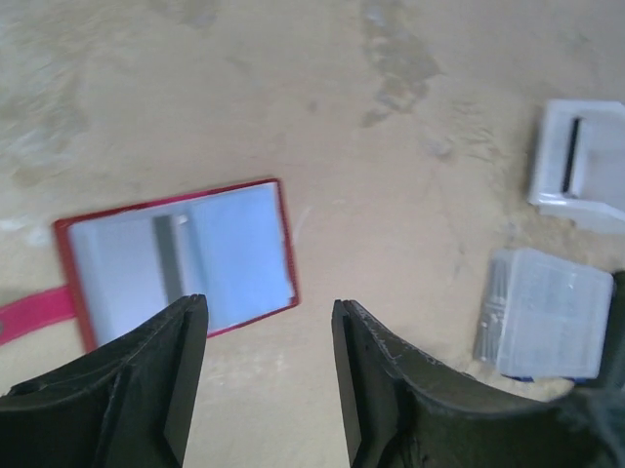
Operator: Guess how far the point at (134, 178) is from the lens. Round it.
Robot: 27 cm
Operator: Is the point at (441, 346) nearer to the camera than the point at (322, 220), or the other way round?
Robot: The point at (322, 220)
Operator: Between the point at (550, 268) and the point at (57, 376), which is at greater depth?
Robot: The point at (550, 268)
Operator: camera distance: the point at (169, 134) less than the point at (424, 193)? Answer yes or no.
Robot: Yes
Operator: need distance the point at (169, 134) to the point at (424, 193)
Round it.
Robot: 25 cm
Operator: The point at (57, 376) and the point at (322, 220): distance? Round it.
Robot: 29 cm
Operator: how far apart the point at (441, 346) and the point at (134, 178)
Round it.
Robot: 35 cm
